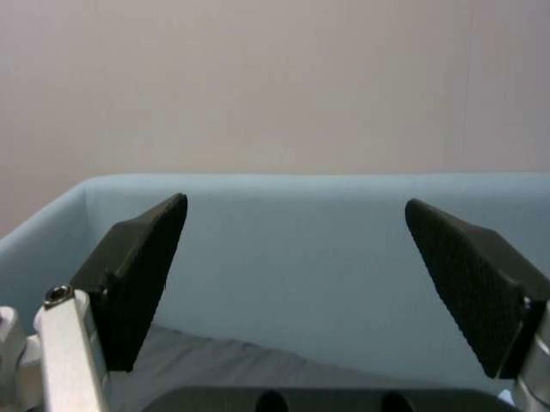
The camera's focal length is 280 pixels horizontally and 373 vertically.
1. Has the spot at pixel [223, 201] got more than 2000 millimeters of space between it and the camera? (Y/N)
N
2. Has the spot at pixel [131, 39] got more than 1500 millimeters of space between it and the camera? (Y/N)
N
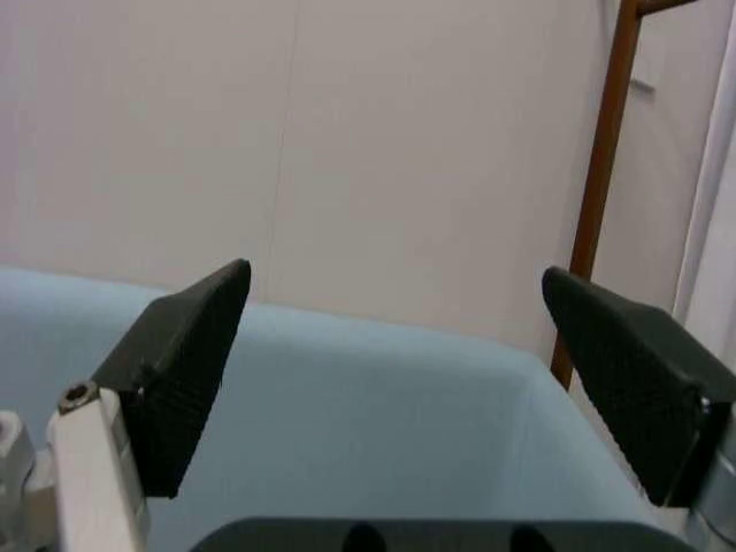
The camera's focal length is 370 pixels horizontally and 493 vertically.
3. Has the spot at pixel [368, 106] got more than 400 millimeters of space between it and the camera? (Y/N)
Y
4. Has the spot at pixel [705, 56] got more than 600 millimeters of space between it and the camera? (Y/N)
Y
